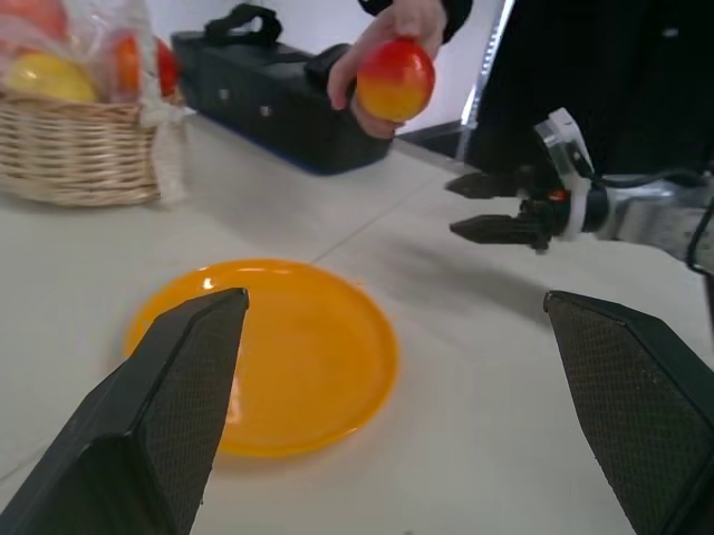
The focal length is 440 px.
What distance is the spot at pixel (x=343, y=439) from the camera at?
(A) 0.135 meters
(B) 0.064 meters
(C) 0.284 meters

C

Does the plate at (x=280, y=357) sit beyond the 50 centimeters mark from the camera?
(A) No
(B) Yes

A

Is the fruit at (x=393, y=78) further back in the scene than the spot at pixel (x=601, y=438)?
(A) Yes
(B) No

A

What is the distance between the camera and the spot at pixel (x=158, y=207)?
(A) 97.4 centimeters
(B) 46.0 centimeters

B

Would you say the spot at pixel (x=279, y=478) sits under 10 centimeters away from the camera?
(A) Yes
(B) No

B

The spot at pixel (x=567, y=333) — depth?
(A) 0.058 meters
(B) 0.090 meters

B

